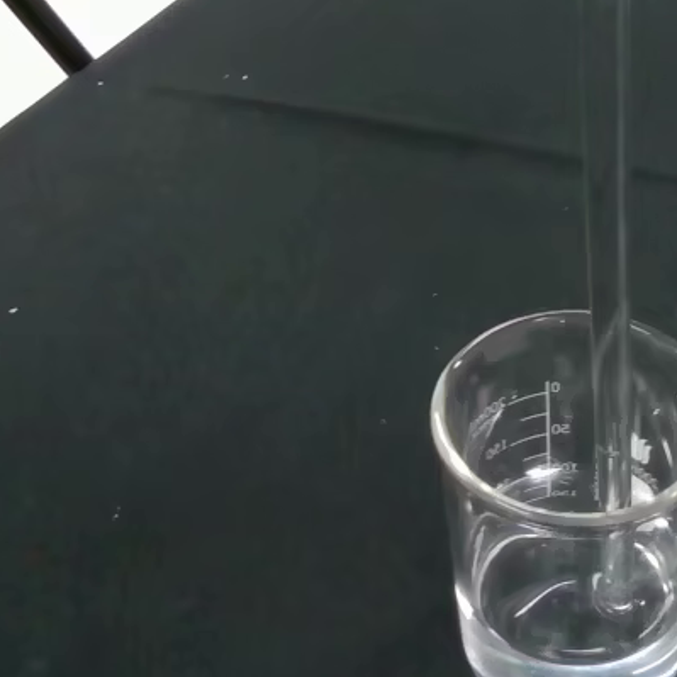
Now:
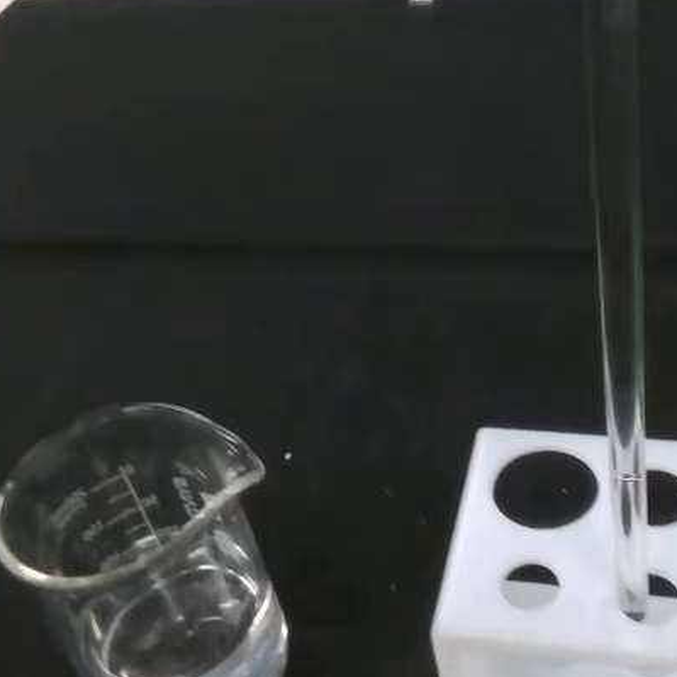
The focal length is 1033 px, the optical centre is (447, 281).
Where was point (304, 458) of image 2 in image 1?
out of view
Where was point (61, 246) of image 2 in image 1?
[398, 128]
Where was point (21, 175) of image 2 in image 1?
[354, 48]
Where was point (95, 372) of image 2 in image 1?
[437, 269]
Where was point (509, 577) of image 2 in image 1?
out of view
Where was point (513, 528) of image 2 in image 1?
out of view
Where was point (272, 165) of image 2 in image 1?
[630, 78]
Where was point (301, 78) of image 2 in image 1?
out of view
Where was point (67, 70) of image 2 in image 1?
out of view
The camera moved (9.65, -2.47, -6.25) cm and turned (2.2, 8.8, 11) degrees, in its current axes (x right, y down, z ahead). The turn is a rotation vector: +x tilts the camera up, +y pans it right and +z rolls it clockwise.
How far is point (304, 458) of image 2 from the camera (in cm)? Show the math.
Same point in image 1: out of view, so can't triangulate
Estimated depth ≈ 43.5 cm
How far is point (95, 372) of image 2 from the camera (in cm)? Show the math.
Same point in image 1: (437, 269)
Lens distortion: small
With the camera's turn undone = (437, 269) rotated by (-2.2, -8.8, -11) degrees = (279, 326)
Disparity in x = 279 - 95 = 184 px
Pixels from centre = 279 - 447 = -168 px
Depth = (focal length × move right - pixels from centre × move ahead) / disparity = (1033 × 9.65 - (-168) × (-6.25)) / 184 = (9968.45 - 1050) / 184 = 8918.45 / 184 = 48.5 cm
